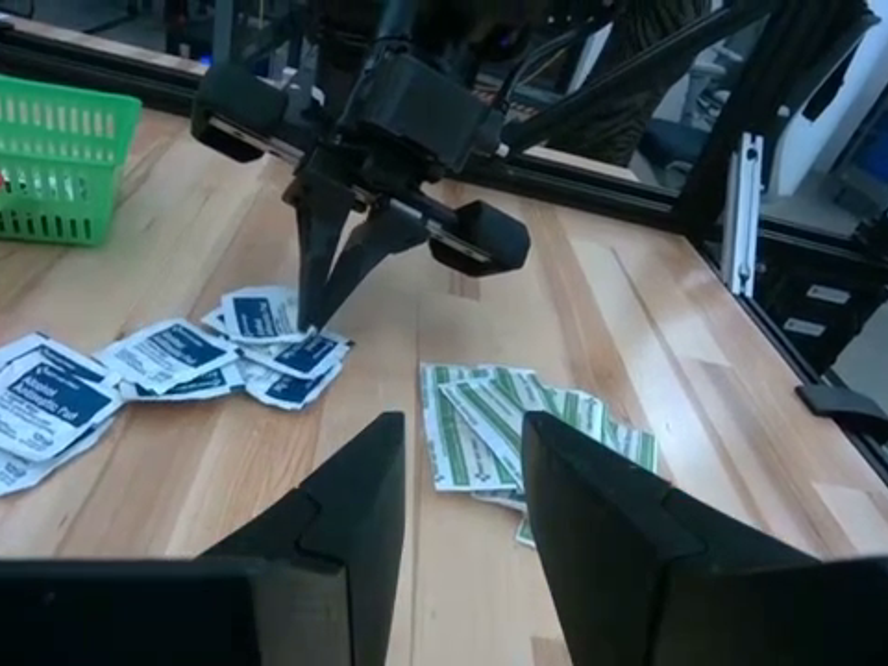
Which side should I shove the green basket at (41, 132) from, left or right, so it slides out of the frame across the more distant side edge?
Left.
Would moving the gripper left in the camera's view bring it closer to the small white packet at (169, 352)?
Yes.
